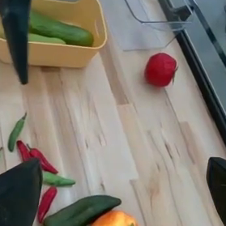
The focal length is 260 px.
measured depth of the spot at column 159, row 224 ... 44.7 cm
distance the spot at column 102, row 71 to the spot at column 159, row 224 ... 31.5 cm
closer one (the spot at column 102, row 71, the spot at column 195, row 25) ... the spot at column 102, row 71
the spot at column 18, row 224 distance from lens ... 8.1 cm
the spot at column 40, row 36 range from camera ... 51.7 cm
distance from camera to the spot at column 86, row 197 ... 39.8 cm
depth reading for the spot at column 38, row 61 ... 48.3 cm
